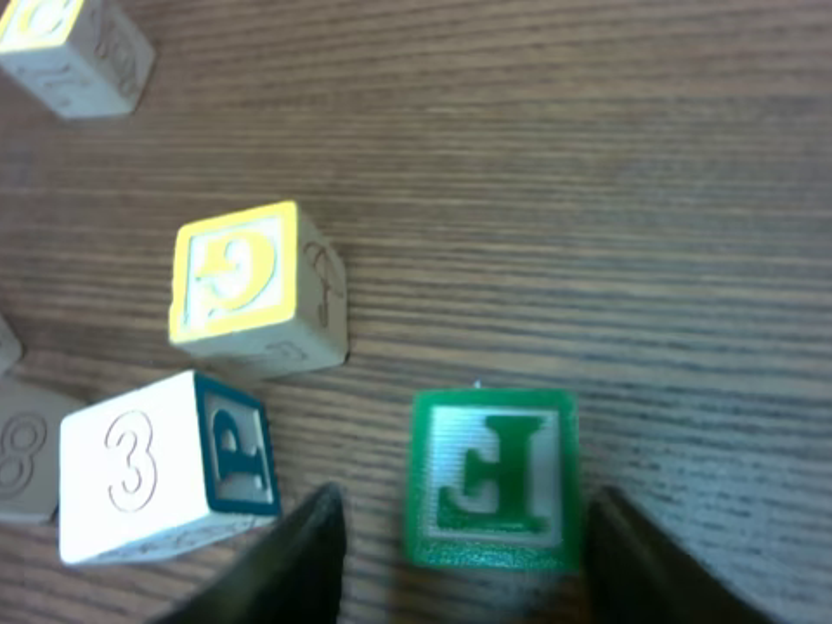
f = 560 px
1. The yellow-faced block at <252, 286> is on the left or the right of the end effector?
Confirmed: left.
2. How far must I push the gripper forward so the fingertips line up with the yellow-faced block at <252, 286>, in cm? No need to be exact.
That'd be 4 cm.
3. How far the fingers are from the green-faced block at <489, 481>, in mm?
That's about 8 mm.
